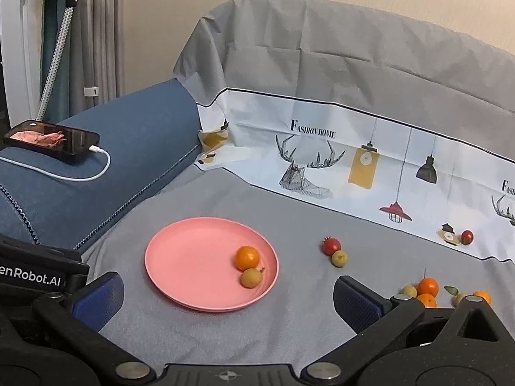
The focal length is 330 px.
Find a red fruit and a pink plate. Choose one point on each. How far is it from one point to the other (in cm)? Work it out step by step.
Red fruit: pixel (329, 245), depth ≈ 54.2 cm
Pink plate: pixel (189, 259), depth ≈ 49.5 cm
Difference in the image plane ≈ 23.5 cm
Depth difference = 54.2 − 49.5 = 4.7 cm
Distance = √(difference in the image plane² + depth difference²) = √(23.5² + 4.7²) = 24.0 cm
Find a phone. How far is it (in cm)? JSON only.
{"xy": [64, 143], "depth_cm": 43.7}
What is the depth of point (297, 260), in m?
0.526
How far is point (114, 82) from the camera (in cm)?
109.9
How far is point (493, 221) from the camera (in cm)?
60.2
